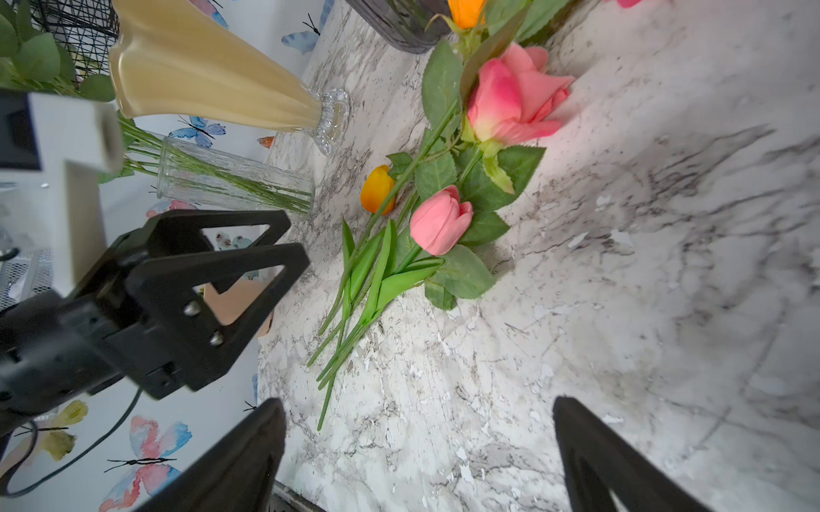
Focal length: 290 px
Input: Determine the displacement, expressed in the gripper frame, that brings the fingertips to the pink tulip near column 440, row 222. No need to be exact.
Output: Head 17 mm to the right, 20 mm up and 117 mm forward.
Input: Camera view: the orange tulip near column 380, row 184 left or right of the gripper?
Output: Left, no doubt.
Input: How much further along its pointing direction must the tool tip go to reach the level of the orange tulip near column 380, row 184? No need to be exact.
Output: That'd be 211 mm.
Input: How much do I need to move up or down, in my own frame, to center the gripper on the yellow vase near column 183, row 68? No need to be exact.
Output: Move 114 mm up.
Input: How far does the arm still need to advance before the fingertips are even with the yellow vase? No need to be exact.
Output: 260 mm forward.
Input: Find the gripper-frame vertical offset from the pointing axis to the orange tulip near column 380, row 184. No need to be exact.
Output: Moving 21 mm up aligns it.
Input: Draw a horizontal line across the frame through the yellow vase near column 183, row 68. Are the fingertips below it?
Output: Yes.
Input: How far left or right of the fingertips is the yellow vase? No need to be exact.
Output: Roughly 226 mm to the left for the yellow vase.
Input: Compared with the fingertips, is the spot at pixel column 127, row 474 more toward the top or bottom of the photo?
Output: The spot at pixel column 127, row 474 is closer to the bottom edge than the fingertips.
